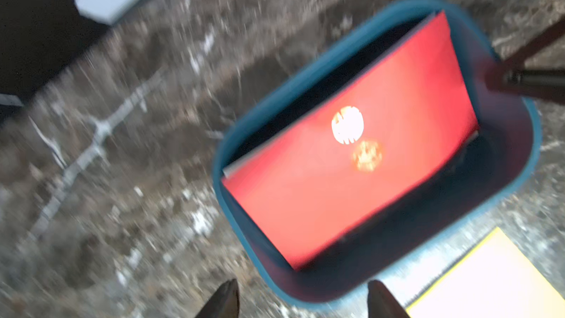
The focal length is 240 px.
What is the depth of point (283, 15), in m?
0.27
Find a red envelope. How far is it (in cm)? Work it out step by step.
Position in the image: (382, 136)
Edge pixels: (258, 225), (460, 73)
Size in pixels = √((460 − 258)² + (225 − 73)²) = 253 px
True size ≈ 21.7 cm
Depth = focal length × true size ÷ size in pixels = 240 × 21.7 ÷ 253 = 20.6 cm
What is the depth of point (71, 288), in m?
0.29
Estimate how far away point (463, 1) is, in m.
0.25
